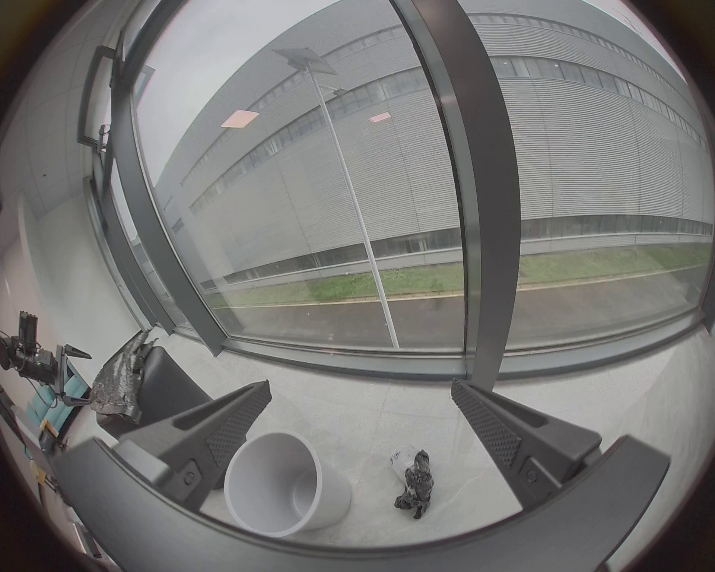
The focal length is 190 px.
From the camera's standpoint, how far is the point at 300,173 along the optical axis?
46.1 centimetres

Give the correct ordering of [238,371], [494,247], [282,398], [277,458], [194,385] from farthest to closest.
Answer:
[238,371], [282,398], [194,385], [277,458], [494,247]

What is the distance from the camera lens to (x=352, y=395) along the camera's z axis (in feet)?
2.10

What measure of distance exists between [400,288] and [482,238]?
1.035 ft

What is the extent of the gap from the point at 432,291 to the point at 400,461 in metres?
0.44

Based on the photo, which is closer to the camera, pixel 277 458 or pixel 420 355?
pixel 277 458

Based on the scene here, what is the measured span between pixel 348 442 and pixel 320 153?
2.641 feet

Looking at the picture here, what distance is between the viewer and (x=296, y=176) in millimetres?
470

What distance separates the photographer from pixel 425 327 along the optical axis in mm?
594

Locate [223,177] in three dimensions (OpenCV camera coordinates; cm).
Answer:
(-46.8, -38.4, 54.0)

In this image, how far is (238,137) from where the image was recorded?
44.6 cm

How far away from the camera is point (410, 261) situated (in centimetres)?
49.8

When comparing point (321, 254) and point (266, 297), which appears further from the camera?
point (266, 297)

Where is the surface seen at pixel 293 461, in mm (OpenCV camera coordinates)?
(-165, 452, 384)

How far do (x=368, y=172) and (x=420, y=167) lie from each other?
0.12 m

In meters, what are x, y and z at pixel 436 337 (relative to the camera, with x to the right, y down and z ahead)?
(0.261, 0.164, 0.599)

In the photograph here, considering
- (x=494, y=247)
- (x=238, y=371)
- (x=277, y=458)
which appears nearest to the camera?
(x=494, y=247)

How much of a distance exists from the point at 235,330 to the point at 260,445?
36.76 inches

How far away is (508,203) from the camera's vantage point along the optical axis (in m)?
0.21

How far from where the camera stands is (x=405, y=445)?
0.44 metres

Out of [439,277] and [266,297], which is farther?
[266,297]

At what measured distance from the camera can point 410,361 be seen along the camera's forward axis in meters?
0.64

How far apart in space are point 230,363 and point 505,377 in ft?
4.39
